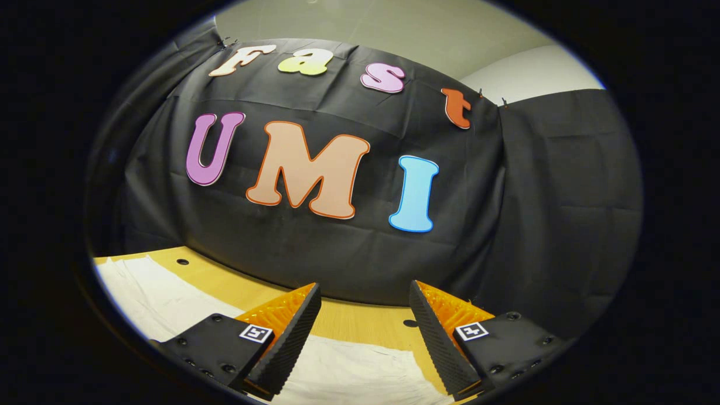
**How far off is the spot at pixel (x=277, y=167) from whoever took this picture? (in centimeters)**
54.2 centimeters

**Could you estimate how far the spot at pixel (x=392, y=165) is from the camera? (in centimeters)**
63.3 centimeters

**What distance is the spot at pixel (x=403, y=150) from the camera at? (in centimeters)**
64.8 centimeters

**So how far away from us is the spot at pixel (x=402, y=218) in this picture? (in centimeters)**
61.9 centimeters

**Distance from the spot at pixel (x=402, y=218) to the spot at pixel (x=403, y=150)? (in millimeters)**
279 millimeters

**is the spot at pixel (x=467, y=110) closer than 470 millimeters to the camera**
No

